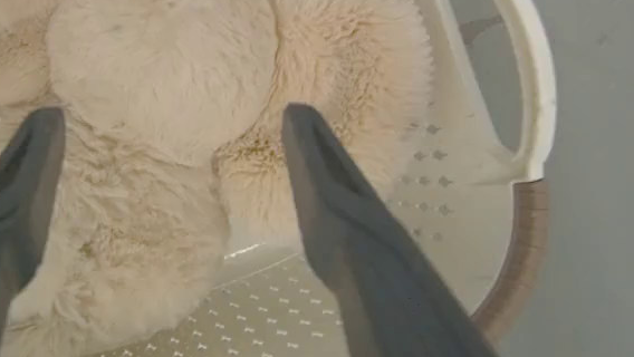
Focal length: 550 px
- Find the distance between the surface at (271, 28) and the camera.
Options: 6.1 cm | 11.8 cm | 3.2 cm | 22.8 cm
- 22.8 cm
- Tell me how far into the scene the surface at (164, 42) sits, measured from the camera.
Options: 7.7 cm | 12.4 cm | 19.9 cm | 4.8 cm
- 19.9 cm
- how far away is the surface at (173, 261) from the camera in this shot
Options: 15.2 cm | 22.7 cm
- 22.7 cm
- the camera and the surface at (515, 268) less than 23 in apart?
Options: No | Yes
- Yes
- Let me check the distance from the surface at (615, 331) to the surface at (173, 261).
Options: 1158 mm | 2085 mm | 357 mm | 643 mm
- 357 mm
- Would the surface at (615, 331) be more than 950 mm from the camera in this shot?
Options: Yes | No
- No
